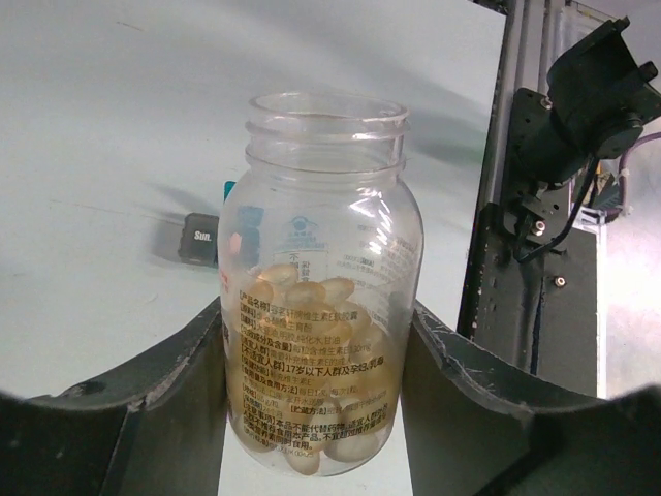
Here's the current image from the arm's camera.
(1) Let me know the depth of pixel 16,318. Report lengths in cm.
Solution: About 31.5 centimetres.
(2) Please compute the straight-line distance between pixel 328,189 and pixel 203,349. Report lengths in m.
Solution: It comes to 0.044 metres.
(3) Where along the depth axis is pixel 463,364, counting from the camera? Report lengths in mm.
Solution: That's 86 millimetres.
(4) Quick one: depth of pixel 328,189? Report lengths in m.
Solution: That's 0.089 metres.
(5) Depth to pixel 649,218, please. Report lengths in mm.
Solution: About 487 millimetres.
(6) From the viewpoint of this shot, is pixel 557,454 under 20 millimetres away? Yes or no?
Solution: no
